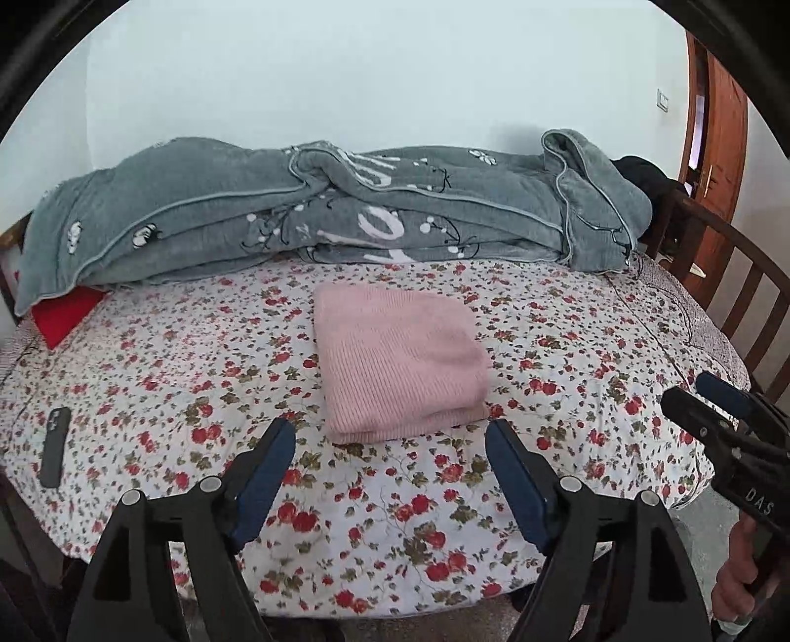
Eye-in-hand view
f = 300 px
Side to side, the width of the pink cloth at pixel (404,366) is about 18.1 centimetres.
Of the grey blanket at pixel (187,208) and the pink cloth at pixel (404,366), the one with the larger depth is the grey blanket.
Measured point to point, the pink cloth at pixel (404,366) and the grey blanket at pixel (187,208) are 52.3 centimetres apart.
